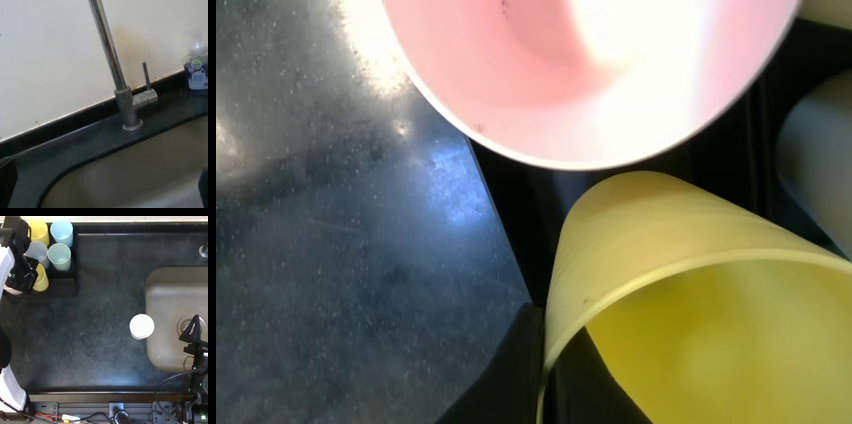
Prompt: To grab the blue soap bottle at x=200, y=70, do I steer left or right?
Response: Right.

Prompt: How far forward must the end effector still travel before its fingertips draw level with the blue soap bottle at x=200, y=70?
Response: 15.1 inches.

